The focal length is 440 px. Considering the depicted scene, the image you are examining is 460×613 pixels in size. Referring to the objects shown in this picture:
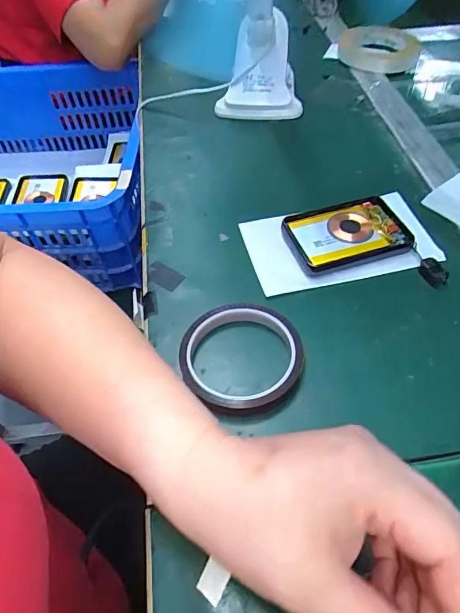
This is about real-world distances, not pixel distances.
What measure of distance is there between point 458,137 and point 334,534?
49.3cm

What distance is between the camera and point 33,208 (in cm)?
54.1

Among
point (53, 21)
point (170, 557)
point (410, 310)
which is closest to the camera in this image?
point (170, 557)

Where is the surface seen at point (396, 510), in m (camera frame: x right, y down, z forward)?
(0.060, 0.074, 0.158)

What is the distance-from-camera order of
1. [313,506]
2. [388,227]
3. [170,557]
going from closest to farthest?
[313,506] → [170,557] → [388,227]

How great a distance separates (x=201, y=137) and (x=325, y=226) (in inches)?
9.00

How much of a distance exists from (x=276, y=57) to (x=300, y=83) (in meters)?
0.094

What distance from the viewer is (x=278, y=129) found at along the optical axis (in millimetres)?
550

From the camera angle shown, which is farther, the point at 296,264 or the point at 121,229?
the point at 121,229

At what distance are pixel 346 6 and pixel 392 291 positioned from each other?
2.141 ft

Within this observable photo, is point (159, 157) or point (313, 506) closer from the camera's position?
point (313, 506)

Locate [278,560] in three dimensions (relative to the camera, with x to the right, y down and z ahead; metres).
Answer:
(0.018, 0.095, 0.163)

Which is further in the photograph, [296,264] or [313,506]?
[296,264]

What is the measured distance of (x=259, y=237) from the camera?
16.72 inches

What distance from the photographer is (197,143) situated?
0.536 m

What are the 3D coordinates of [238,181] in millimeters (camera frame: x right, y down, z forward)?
(10, -137, 479)

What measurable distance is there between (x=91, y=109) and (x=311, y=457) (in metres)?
0.860

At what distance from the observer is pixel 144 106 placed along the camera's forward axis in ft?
1.912

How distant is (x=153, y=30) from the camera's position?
0.678 meters

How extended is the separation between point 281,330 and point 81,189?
468 mm

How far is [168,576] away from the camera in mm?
255

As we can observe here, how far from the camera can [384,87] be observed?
0.560m

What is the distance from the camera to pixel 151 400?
22.7 cm
